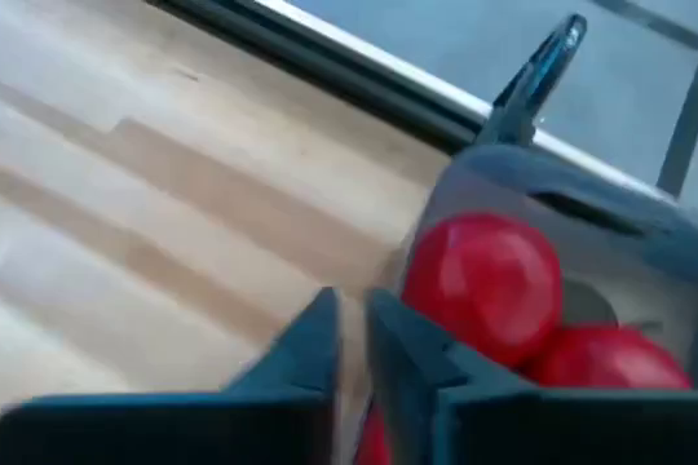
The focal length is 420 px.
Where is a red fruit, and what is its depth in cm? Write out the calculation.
Pixel: (482, 284)
Opposite edges: (425, 235), (556, 325)
Span in pixels = √((556 - 425)² + (325 - 235)²) = 159 px
Real span ≈ 5.6 cm
Depth = focal length × real span / span in pixels = 420 × 5.6 / 159 = 14.8 cm
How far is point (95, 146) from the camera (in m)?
0.227
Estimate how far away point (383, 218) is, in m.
0.226
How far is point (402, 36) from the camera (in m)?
1.322
